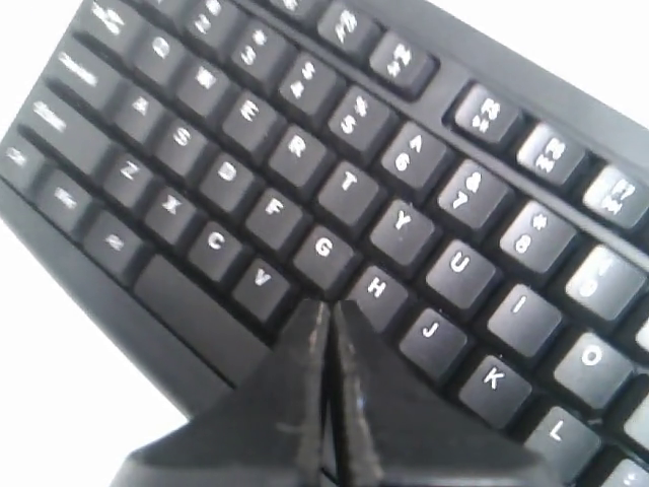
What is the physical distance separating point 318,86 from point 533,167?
64 millimetres

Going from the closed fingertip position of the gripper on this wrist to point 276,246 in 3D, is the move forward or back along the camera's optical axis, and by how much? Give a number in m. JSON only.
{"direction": "forward", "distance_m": 0.028}

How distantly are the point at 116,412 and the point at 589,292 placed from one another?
0.157 meters

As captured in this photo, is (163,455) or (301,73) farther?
(301,73)

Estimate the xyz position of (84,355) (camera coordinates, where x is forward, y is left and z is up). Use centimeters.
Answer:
(18.2, 8.6, -4.8)

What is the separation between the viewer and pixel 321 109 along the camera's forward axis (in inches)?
5.80

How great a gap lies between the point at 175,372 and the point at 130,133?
79mm

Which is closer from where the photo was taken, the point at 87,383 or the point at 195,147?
the point at 195,147

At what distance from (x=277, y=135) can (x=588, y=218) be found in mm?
89

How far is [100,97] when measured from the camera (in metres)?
0.168

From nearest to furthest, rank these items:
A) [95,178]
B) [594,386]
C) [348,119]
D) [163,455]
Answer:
[163,455]
[594,386]
[348,119]
[95,178]

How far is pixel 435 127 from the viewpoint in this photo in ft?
0.464

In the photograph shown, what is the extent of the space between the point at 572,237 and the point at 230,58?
111 mm

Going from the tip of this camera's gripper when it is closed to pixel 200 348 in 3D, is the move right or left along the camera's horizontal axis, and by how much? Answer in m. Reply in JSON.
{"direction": "left", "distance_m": 0.040}

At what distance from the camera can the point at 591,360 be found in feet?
0.408

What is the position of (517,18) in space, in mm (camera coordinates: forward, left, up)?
(157, -60, 64)

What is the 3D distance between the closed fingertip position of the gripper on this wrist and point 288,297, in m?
0.031

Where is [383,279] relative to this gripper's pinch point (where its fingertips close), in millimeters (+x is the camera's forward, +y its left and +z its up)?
(19, -15, 18)

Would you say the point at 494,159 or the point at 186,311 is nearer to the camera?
the point at 494,159

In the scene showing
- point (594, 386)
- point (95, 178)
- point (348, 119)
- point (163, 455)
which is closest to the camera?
point (163, 455)

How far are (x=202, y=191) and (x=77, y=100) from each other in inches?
2.34

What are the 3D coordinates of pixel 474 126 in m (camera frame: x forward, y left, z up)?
(0.135, -0.040, 0.026)

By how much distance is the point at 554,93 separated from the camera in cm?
13.4

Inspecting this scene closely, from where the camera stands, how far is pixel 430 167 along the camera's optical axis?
13.8cm

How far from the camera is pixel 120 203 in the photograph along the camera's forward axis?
0.165 m

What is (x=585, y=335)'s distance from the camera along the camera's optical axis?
125mm

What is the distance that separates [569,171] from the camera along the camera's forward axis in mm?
128
